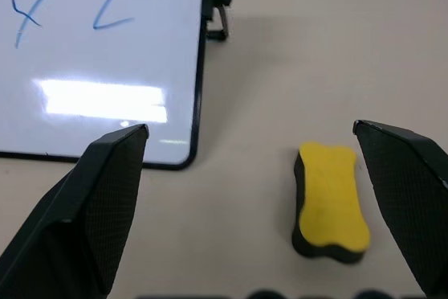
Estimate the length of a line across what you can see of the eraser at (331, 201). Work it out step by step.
True size ≈ 6.7 cm
Opposite edges: (330, 257), (334, 146)
Apparent size = sqrt((334 - 330)^2 + (257 - 146)^2) = 111 px
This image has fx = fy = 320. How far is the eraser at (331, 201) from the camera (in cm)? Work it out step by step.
Distance = focal length * true size / apparent size = 320 * 6.7 / 111 = 19.3 cm
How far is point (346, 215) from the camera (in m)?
0.175
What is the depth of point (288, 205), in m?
0.200
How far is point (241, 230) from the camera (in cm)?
18.7
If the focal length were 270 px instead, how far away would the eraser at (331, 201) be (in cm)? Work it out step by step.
Distance = focal length * true size / apparent size = 270 * 6.7 / 111 = 16.3 cm
